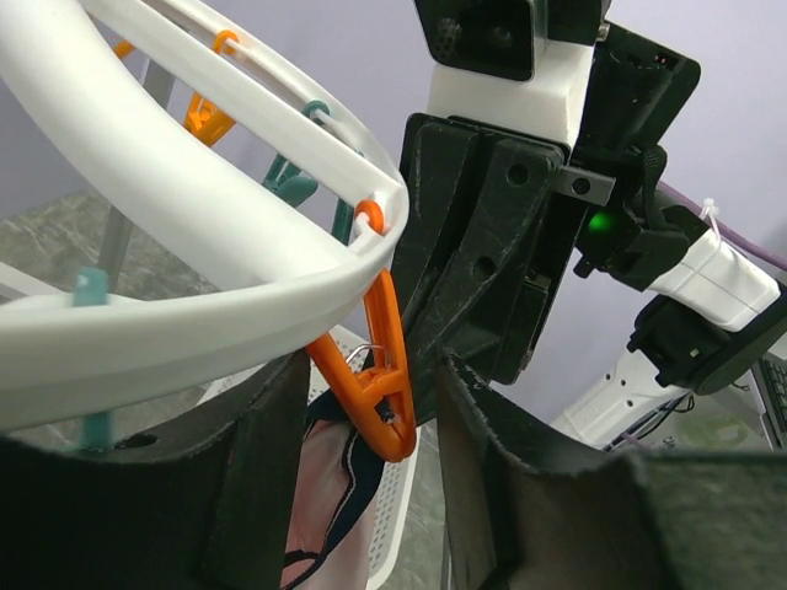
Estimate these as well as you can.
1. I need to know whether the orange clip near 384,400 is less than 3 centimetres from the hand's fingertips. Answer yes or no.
yes
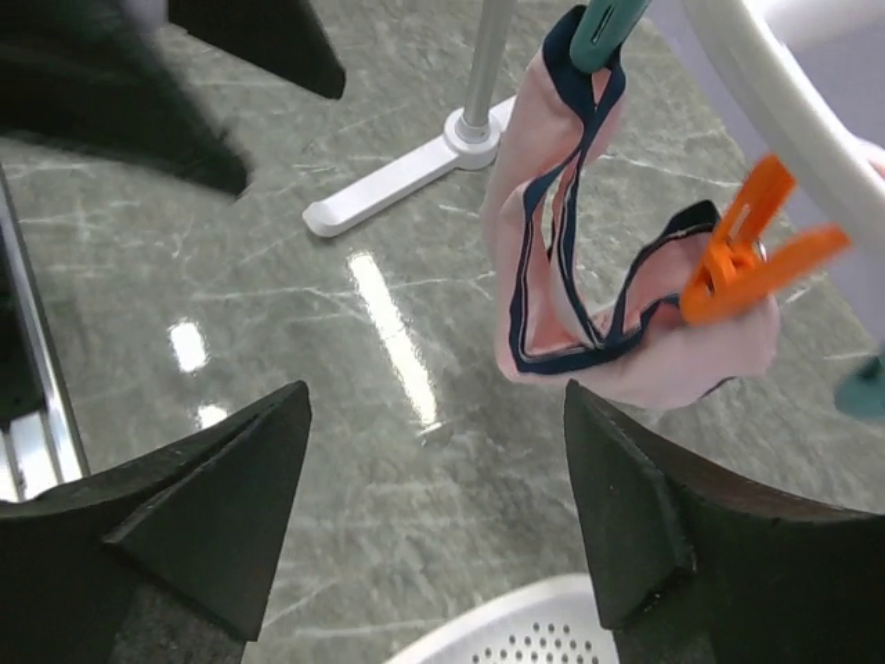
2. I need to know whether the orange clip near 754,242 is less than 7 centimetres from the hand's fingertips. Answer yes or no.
no
